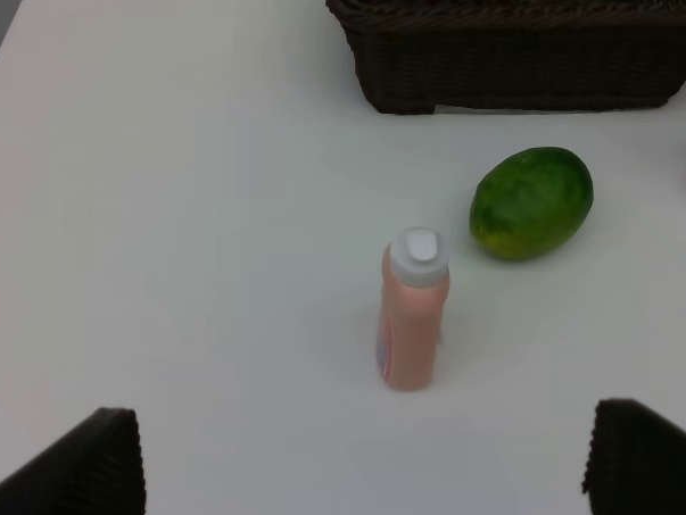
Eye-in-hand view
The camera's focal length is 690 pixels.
more distant of the dark brown basket located at x=510, y=49 / the green lime-like fruit located at x=531, y=202 = dark brown basket
point x=577, y=298 depth from viewpoint (mm) = 438
farther target (point x=178, y=310, the pink white-capped bottle located at x=414, y=310) = point x=178, y=310
d(point x=157, y=315, the dark brown basket located at x=510, y=49) (mm) = 295
straight-line distance point x=66, y=270 to the green lime-like fruit located at x=531, y=202 (mm) = 295
point x=625, y=201 distance to camera (mm) = 488
deeper of point x=157, y=315 and point x=605, y=425 = point x=157, y=315
